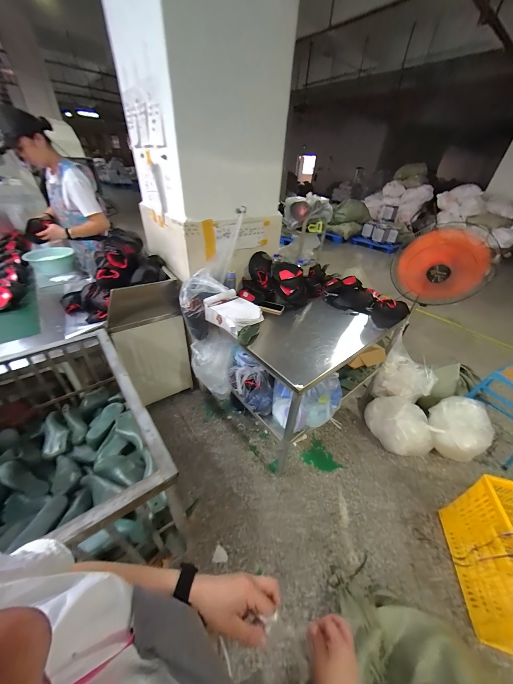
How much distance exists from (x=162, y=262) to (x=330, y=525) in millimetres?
1773

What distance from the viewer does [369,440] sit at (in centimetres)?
163.0

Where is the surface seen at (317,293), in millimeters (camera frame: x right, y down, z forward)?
(423, -339, 1636)

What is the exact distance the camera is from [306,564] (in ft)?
3.64

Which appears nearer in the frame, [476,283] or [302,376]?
[302,376]

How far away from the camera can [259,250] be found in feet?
4.89

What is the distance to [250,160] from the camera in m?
1.27

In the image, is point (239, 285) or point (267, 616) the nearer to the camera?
point (267, 616)

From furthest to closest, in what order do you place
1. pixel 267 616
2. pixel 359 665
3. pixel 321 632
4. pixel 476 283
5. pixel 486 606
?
pixel 476 283
pixel 486 606
pixel 359 665
pixel 321 632
pixel 267 616

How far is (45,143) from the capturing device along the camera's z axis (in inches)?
55.55

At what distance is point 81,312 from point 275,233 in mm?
1229

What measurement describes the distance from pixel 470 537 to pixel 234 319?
1.48 m

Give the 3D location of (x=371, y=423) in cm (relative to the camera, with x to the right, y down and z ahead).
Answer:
(77.7, 55.2, 160.4)

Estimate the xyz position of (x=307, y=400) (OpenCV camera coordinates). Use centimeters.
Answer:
(24.8, 28.2, 114.6)

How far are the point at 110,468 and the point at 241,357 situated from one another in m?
0.74

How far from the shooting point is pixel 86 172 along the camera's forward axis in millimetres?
1535

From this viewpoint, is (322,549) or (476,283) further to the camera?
(476,283)

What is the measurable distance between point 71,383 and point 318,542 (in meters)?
1.46

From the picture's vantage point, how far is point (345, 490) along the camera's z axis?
4.467 ft

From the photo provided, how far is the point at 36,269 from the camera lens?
1739mm

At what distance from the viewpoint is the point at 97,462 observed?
0.82 m

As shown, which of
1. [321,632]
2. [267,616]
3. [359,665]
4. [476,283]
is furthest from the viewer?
[476,283]

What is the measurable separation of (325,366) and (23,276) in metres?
2.18
